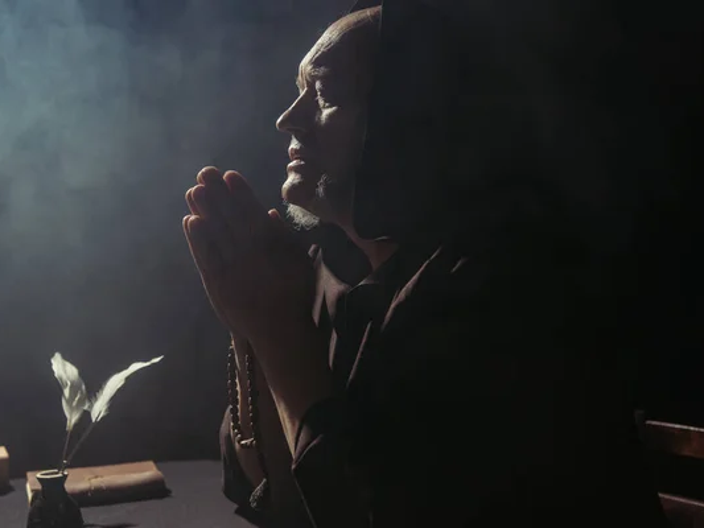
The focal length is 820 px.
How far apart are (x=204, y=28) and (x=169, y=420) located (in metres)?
0.91

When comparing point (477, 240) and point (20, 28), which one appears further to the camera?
point (20, 28)

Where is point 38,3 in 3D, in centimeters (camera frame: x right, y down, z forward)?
(-70, -58, 182)

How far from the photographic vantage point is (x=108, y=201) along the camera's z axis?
187 centimetres

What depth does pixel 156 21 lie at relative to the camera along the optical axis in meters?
1.87

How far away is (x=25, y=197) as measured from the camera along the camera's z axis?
182 cm

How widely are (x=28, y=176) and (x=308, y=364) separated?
1.23 m

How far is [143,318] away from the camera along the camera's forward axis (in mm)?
1895

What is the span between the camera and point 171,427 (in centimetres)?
191

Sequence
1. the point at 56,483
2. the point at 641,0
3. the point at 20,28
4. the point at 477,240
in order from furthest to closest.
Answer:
the point at 20,28 > the point at 56,483 > the point at 641,0 > the point at 477,240

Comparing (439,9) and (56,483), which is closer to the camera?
(439,9)

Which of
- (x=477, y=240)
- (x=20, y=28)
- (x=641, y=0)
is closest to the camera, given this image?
(x=477, y=240)

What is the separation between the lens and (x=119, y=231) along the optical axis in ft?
6.18

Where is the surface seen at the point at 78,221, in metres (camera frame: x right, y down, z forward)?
(-0.62, -0.10, 1.85)

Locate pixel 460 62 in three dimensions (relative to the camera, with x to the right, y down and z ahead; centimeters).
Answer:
(11, -20, 83)

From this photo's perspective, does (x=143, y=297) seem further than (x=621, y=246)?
Yes

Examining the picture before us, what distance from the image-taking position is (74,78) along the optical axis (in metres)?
1.84

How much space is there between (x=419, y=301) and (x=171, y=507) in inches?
29.8

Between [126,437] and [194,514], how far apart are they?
66 cm

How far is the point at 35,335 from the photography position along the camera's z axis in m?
1.82

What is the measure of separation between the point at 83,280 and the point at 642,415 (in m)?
1.28

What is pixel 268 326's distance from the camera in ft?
2.85

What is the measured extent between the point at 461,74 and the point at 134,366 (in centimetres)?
69
